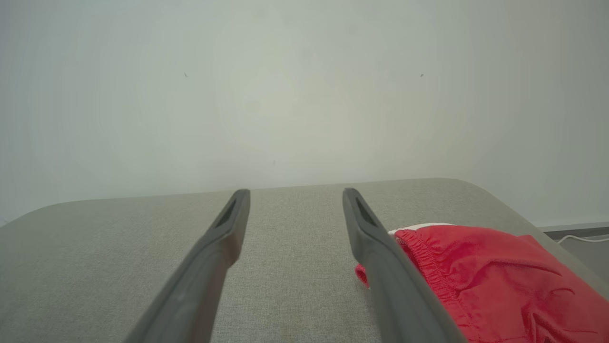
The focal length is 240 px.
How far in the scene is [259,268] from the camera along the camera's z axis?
27.9 cm

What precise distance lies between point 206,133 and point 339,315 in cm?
50.0

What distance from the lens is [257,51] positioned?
0.50 metres

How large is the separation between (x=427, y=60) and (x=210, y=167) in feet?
1.88

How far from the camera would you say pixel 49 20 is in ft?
1.53

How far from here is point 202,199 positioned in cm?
44.7

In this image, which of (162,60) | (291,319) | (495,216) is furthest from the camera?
(162,60)

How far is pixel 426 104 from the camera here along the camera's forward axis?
53.7 centimetres

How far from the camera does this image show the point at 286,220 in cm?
36.4

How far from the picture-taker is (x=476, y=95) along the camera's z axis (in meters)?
0.53

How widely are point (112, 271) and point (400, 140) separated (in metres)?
0.59

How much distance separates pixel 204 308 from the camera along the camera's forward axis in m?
0.06

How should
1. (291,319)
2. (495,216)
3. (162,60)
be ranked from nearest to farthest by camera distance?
(291,319)
(495,216)
(162,60)

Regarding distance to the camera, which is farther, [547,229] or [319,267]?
[547,229]

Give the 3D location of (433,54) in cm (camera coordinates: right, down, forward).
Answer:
(28.3, -25.1, 49.3)

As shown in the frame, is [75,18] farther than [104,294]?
Yes

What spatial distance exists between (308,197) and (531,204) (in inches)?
27.00

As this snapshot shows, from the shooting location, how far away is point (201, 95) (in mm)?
538

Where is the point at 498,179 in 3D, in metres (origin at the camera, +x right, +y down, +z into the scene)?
(0.529, 0.022, 0.612)

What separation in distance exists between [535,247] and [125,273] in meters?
0.44

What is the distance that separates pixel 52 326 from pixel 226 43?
0.52 m

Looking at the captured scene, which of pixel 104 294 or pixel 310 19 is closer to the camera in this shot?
pixel 104 294

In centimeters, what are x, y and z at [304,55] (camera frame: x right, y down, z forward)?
(0.5, -24.8, 50.1)
